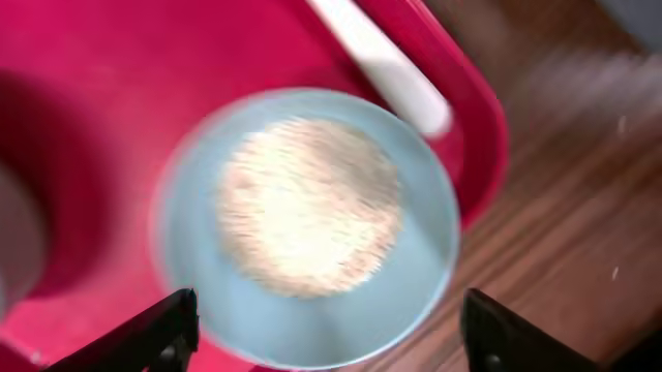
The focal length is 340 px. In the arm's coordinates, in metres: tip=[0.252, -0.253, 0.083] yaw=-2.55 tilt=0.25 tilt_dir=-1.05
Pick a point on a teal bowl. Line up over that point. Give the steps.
Teal bowl: at (291, 334)
Where the gripper would land: (327, 216)
Error right in the picture ≈ -0.019 m
Error up in the picture ≈ -0.060 m
Picture right, in the arm's axes = (cos(yaw), sin(yaw)) = (cos(-2.55), sin(-2.55)) = (-0.830, -0.558)
Picture up, in the arm's axes = (-sin(yaw), cos(yaw)) = (0.558, -0.830)
Move = error right × picture right + error up × picture up = -0.019 × (-0.830, -0.558) + (-0.060) × (0.558, -0.830) = (-0.018, 0.060) m
New position = tip + move = (0.252, -0.253) + (-0.018, 0.060) = (0.234, -0.193) m
Distance to move = √((-0.018)² + 0.060²) = 0.063 m
Already lined up (within 0.02 m)? 0.063 ≥ 0.02, so no
